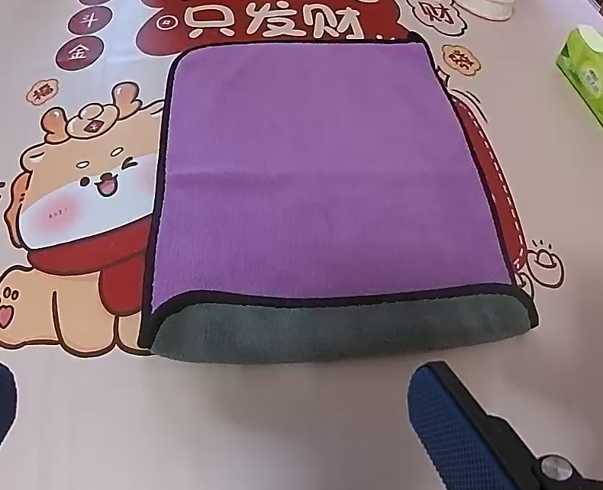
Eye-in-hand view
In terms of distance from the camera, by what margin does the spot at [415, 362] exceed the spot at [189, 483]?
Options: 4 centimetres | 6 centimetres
6 centimetres

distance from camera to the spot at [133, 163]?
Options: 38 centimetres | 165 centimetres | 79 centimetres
38 centimetres

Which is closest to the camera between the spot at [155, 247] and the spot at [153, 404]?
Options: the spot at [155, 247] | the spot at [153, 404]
the spot at [153, 404]

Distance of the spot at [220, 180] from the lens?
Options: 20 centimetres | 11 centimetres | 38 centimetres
38 centimetres

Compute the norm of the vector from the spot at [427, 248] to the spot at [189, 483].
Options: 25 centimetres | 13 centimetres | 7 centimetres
25 centimetres

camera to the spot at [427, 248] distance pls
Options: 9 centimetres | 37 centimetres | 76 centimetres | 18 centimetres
37 centimetres

